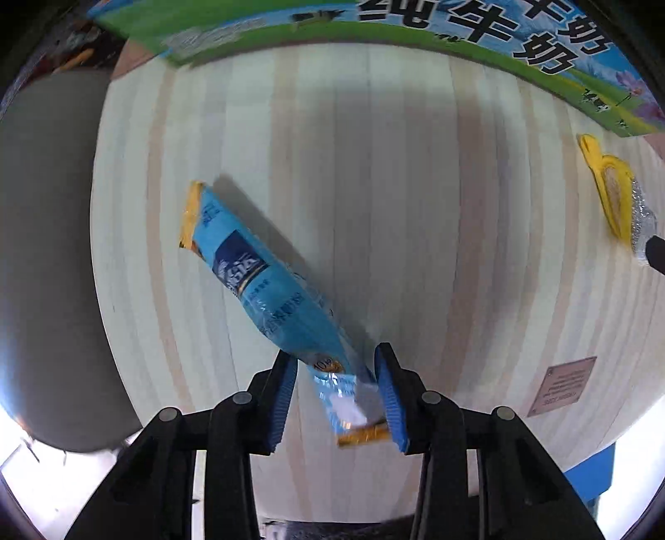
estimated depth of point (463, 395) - 11.1cm
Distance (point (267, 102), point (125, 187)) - 9.0cm
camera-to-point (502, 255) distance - 9.3cm
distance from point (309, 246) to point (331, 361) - 4.6cm
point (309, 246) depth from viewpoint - 9.9cm
